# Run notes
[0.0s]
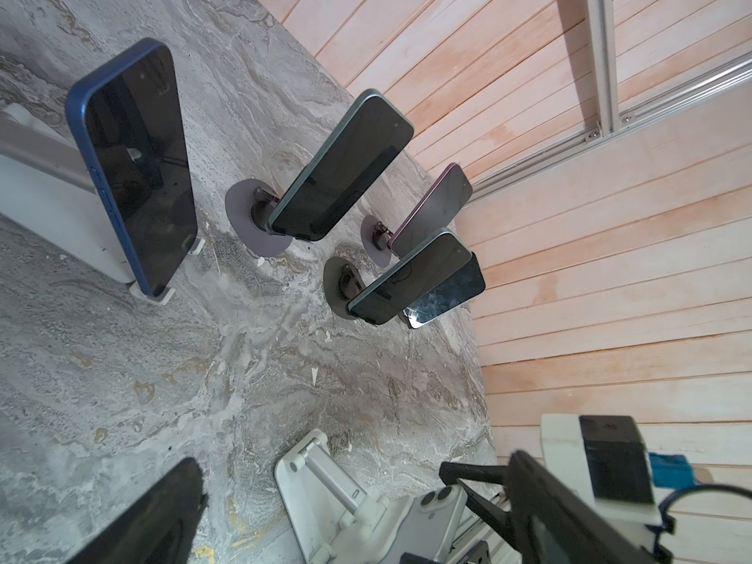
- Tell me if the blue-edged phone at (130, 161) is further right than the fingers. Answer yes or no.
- no
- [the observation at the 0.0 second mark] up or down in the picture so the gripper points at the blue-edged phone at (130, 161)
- up
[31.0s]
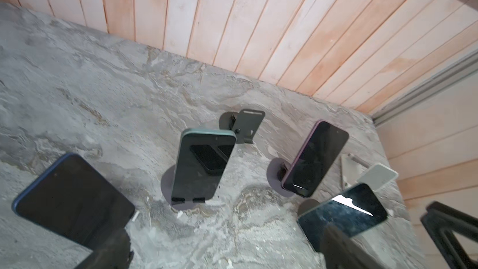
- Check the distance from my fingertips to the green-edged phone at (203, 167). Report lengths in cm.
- 18.2 centimetres
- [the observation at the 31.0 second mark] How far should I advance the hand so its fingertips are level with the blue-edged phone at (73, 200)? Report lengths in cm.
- 11.2 centimetres
